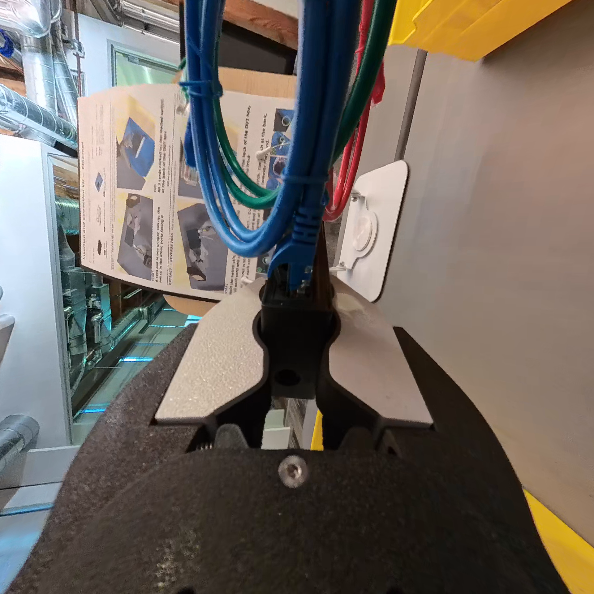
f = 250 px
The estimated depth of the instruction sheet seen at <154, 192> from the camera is 37 cm.
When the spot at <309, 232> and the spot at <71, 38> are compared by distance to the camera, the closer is the spot at <309, 232>.
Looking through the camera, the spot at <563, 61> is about 20 cm away.
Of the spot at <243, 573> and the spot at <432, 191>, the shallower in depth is the spot at <243, 573>.
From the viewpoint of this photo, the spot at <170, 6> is 208 cm away.
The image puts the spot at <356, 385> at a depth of 7 cm.
